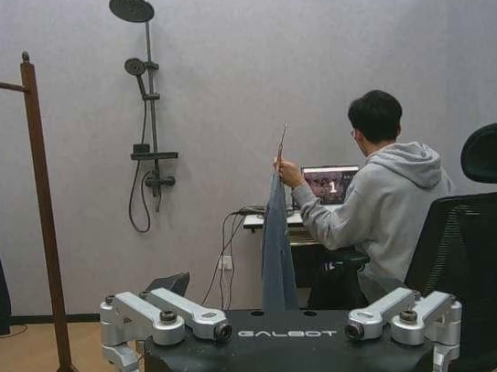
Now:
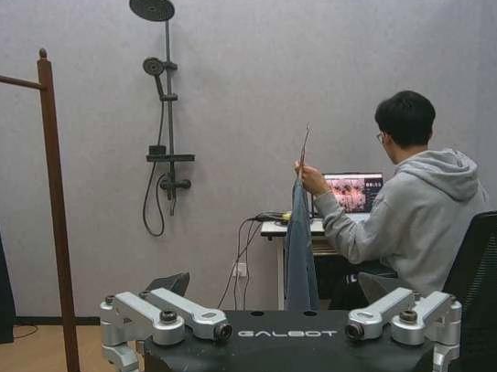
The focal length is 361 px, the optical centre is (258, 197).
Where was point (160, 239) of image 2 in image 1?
[147, 236]
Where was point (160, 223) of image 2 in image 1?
[146, 219]
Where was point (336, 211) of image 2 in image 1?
[311, 201]
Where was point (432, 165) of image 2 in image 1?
[398, 156]
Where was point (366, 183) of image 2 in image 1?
[344, 175]
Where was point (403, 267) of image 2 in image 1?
[375, 251]
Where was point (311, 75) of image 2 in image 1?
[289, 73]
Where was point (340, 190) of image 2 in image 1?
[319, 183]
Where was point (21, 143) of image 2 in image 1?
[5, 144]
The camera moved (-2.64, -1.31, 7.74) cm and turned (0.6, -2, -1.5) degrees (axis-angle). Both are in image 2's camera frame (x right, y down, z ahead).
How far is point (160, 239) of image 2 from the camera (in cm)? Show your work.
Same point in image 1: (147, 236)
Lens distortion: small
With the camera's turn undone = (147, 236) rotated by (-0.6, 2, 1.5) degrees = (160, 237)
Parallax in y = 237 − 239 = -2 px, too small to triangulate
Estimated depth ≈ 231.8 cm
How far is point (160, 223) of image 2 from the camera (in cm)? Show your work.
Same point in image 1: (146, 219)
Lens distortion: small
With the camera's turn undone = (146, 219) rotated by (-0.6, 2, 1.5) degrees = (159, 220)
Parallax in y = 220 − 223 = -3 px, too small to triangulate
Estimated depth ≈ 230.6 cm
